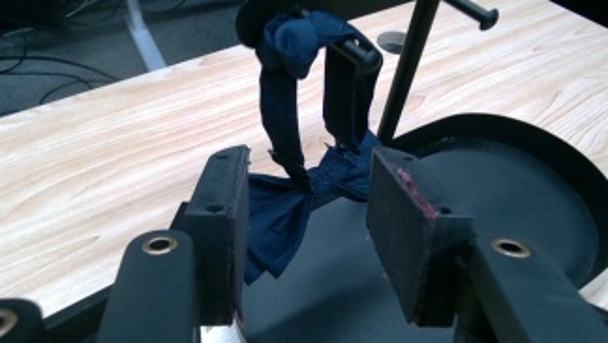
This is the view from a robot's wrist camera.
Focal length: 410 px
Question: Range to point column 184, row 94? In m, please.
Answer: Its depth is about 0.401 m.

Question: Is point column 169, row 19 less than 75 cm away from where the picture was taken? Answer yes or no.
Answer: no

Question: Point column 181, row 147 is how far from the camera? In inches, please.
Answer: Maybe 14.0 in.

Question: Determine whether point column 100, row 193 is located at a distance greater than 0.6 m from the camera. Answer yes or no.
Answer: no

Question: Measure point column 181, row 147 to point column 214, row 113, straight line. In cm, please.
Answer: Roughly 5.2 cm in a straight line.

